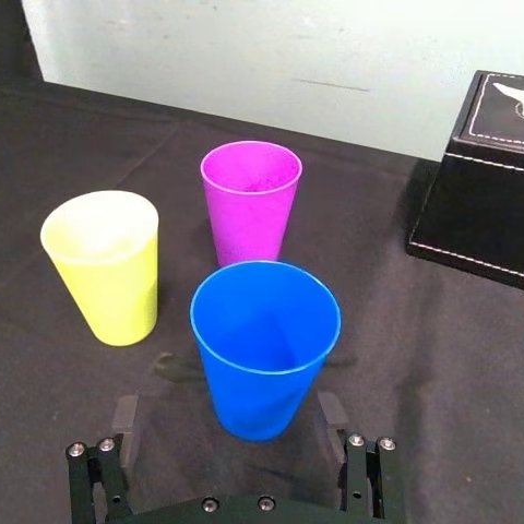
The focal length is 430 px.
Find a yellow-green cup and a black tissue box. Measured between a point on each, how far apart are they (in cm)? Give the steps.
Yellow-green cup: at (99, 237), depth: about 26.7 cm
Black tissue box: at (480, 224), depth: about 28.2 cm
Gap across the image: about 24.8 cm
Depth gap = 28.2 - 26.7 = 1.5 cm
Distance = sqrt(gap across the image^2 + depth gap^2) = sqrt(24.8^2 + 1.5^2) = 24.8 cm
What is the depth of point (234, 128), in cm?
48.0
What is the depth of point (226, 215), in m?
0.270
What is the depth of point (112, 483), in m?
0.140
